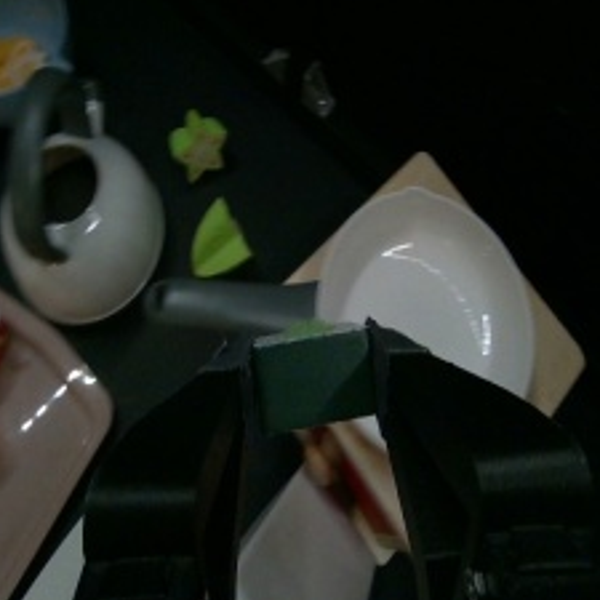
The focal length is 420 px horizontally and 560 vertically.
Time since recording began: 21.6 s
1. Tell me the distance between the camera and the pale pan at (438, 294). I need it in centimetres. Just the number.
23.3
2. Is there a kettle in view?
Yes, a white one.
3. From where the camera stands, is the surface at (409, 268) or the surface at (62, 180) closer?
surface at (409, 268)
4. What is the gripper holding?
The gripper is holding a dark green block.
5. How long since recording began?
Recording began 21.6 s ago.
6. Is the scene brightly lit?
No, the scene is quite dark.
